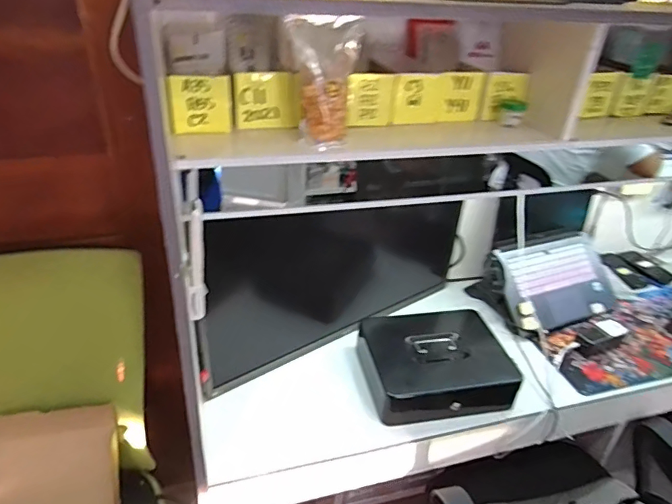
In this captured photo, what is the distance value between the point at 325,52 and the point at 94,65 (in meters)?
0.484

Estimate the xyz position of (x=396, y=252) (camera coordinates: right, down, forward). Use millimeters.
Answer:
(188, 1, 1496)

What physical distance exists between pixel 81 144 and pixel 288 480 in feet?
2.665

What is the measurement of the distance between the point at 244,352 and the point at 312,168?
1350 millimetres

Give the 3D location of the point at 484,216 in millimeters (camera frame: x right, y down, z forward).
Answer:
(381, -91, 1235)

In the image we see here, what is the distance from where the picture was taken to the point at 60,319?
997 millimetres

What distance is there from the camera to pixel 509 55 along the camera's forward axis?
3.378 feet

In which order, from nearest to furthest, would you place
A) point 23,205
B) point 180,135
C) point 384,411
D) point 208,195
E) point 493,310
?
point 180,135, point 384,411, point 23,205, point 493,310, point 208,195

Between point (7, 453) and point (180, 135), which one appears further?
point (7, 453)

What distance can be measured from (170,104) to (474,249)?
87.0 centimetres

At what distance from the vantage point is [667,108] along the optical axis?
1102 millimetres

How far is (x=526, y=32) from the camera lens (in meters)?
0.992

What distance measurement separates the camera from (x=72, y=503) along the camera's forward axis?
1.009 metres

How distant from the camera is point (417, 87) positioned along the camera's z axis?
2.928 feet

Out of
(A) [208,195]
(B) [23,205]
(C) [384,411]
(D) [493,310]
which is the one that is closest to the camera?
(C) [384,411]

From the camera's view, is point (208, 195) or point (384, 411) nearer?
point (384, 411)

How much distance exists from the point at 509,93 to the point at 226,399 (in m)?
0.852

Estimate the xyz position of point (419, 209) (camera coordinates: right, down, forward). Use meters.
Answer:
(0.249, -0.126, 1.438)

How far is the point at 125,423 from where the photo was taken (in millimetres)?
1040

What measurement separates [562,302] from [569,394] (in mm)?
297

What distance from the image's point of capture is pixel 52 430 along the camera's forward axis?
1.007m

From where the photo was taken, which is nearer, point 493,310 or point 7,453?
point 7,453

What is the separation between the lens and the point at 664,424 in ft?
3.688
